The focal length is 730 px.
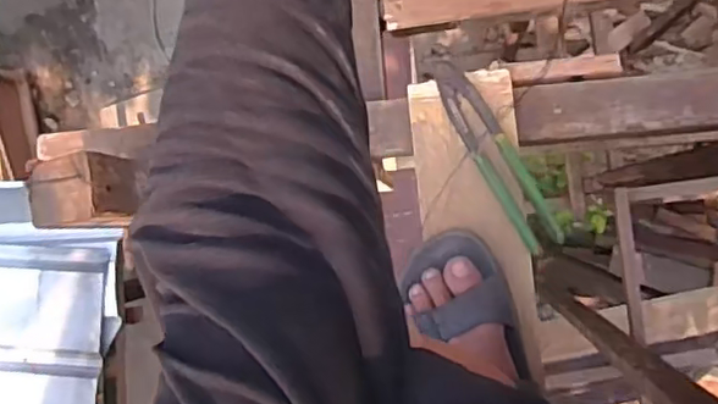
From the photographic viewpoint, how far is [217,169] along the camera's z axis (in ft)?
0.894

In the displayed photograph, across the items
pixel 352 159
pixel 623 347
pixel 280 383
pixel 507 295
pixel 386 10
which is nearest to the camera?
pixel 280 383

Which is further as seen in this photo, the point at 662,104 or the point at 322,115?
the point at 662,104

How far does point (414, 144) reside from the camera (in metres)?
0.722

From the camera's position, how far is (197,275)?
259mm

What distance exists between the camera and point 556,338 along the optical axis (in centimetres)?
233.0

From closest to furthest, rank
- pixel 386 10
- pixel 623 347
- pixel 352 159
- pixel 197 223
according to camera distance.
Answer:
pixel 197 223
pixel 352 159
pixel 386 10
pixel 623 347

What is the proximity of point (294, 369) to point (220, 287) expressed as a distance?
0.040 metres

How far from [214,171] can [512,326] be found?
1.514 feet

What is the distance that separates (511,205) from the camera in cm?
69.9

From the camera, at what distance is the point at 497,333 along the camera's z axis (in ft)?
2.153

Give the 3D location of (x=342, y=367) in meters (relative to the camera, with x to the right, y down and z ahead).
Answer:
(-0.006, 0.058, 0.254)

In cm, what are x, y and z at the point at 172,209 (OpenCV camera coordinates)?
(-7.0, 0.3, 27.2)

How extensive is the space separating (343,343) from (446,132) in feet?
1.548

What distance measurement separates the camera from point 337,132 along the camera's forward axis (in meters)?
0.297

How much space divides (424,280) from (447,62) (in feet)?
0.680

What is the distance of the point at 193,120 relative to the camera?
0.274m

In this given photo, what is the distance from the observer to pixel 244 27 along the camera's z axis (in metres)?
0.284

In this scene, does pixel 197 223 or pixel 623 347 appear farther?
pixel 623 347

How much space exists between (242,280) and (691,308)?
2.253 metres

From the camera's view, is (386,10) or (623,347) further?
(623,347)

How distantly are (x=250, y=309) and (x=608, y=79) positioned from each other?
0.548m

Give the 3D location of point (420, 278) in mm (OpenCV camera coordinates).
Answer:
(58, 73, 690)
